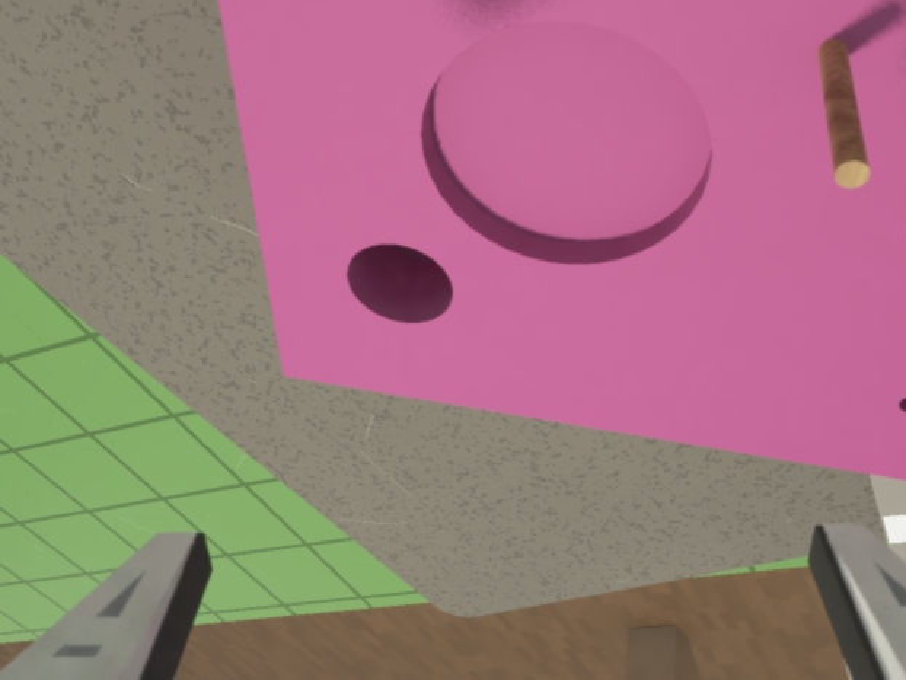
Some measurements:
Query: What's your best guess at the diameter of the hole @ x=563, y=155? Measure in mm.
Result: 55
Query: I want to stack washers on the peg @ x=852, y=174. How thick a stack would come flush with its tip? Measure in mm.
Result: 34
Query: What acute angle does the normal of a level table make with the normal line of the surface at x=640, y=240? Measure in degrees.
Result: 89
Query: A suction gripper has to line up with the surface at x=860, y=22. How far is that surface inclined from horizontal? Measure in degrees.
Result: 0
